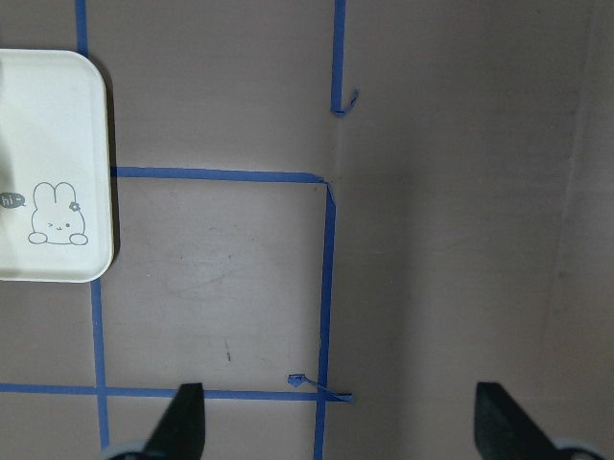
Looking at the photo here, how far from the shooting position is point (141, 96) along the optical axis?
0.43 meters

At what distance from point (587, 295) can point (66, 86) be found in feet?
1.86

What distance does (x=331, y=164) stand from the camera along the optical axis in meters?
0.44

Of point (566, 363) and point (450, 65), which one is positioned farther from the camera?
point (566, 363)

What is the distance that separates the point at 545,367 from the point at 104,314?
479mm

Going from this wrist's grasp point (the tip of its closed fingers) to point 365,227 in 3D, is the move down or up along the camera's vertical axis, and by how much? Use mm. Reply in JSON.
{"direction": "up", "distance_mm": 62}

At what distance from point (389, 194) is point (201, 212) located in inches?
7.45

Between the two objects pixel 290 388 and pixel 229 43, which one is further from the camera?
pixel 290 388

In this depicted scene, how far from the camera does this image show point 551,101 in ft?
1.42

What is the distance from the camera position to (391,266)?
18.20 inches

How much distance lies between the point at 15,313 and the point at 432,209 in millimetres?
447

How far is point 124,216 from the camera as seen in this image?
0.45 meters

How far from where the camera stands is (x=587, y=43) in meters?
0.42

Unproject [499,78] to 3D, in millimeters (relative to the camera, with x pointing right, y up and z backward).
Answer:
(182, 148, -426)

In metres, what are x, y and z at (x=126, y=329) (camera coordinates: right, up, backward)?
(-0.194, -0.103, -0.472)

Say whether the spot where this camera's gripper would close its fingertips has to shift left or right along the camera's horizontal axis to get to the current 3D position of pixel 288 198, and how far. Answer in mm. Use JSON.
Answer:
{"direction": "left", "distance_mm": 34}

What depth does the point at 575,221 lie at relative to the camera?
17.92 inches

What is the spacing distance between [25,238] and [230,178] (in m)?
0.22

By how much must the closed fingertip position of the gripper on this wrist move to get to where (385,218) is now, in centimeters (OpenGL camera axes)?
(6.5, 7.2, -29.2)

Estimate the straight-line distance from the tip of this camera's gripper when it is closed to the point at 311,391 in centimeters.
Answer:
35.0

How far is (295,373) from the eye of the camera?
485 millimetres

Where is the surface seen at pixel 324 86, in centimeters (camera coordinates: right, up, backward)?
(1.5, 13.9, -42.6)

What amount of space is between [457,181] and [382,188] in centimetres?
7.5

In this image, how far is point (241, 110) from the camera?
16.90 inches
